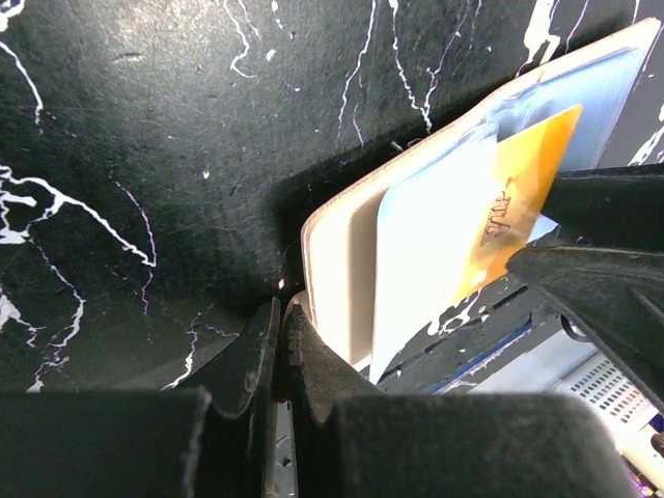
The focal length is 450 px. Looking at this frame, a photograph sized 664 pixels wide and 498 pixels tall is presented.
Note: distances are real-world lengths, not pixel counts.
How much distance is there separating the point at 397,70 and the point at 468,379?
1.001ft

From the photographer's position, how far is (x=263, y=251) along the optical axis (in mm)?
128

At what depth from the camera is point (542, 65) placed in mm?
156

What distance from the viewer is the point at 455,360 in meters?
0.32

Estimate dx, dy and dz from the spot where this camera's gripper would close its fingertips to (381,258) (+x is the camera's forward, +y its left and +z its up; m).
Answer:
(-0.007, -0.032, 0.016)

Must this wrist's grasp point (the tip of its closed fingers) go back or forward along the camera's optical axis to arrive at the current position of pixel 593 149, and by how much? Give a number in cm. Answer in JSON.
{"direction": "forward", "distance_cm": 4.5}

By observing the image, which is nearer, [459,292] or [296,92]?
[296,92]

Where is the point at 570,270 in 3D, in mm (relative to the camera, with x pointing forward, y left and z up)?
(157, -79, -7)

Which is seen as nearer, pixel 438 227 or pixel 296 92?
pixel 296 92

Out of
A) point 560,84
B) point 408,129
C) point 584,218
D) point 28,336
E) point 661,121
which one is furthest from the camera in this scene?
point 661,121

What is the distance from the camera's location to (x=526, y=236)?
7.81 inches

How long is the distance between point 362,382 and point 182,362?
0.07m

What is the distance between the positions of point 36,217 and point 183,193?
3.0cm

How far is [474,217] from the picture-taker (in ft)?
0.53

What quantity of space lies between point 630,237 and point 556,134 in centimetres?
6.2

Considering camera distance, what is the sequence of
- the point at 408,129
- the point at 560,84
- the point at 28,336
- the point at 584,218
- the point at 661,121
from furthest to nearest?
the point at 661,121 > the point at 584,218 > the point at 560,84 > the point at 408,129 > the point at 28,336

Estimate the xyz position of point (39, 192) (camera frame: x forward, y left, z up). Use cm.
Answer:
(8.0, 5.5, 1.1)

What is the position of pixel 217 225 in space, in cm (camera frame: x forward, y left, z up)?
(11.2, 2.9, 0.6)

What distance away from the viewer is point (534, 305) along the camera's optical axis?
1.185 ft

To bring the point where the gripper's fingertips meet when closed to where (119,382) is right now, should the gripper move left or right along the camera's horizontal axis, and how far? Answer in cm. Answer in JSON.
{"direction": "left", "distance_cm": 4.4}

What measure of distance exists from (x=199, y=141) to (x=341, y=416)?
76 mm

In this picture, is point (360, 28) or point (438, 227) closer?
point (360, 28)

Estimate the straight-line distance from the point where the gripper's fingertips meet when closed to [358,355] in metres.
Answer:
0.04

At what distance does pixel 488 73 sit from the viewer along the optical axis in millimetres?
141

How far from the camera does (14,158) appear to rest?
73 mm

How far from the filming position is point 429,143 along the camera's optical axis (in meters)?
0.13

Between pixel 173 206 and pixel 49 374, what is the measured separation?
0.181ft
